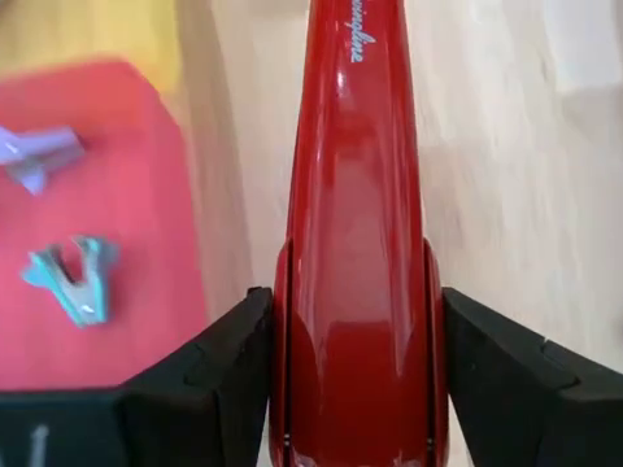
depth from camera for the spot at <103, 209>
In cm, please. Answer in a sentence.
The distance from the camera to the spot at <103, 209> is 28 cm.

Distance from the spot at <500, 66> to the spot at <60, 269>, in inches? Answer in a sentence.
The vector from the spot at <60, 269> to the spot at <500, 66> has a length of 12 in.

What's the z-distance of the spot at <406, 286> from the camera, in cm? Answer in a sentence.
The z-distance from the camera to the spot at <406, 286> is 9 cm.

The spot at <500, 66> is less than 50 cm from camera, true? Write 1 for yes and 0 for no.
1

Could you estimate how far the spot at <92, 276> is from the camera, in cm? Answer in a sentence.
From the viewpoint of this photo, the spot at <92, 276> is 25 cm away.

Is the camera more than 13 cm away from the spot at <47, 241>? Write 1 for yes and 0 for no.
1

